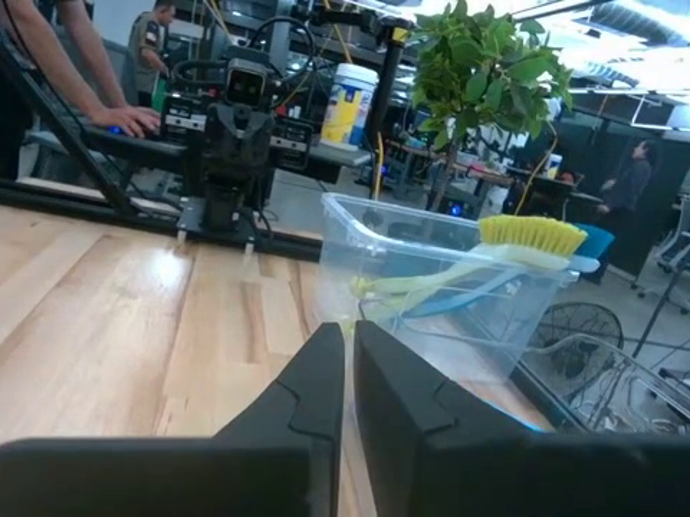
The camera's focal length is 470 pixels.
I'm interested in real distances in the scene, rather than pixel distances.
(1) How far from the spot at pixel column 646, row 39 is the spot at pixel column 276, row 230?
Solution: 18.1 feet
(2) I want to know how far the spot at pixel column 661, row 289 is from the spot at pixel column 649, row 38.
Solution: 8.4 feet
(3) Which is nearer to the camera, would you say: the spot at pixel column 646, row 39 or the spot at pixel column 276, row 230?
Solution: the spot at pixel column 276, row 230
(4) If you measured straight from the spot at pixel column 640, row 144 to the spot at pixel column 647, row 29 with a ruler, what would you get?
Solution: 3.7 feet
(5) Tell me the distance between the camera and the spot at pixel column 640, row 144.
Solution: 15.7 feet
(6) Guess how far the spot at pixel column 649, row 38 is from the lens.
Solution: 16.0 feet
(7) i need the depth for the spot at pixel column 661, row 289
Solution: 17.0 feet
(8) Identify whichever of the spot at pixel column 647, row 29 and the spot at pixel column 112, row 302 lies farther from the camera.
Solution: the spot at pixel column 647, row 29
